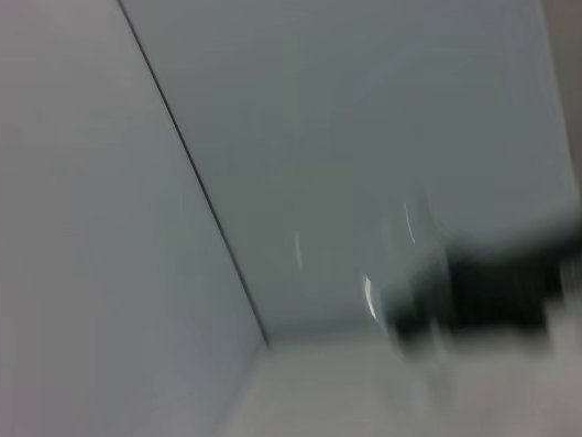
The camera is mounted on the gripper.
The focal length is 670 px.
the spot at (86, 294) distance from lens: 22 inches
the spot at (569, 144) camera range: 26 inches
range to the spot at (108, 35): 25 inches
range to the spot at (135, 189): 25 inches
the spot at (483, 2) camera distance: 24 inches
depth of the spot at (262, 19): 25 inches
